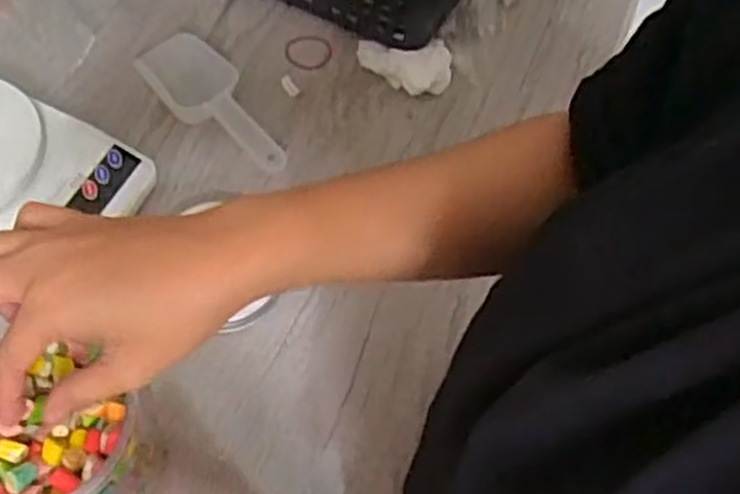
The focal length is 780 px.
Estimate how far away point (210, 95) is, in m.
0.551
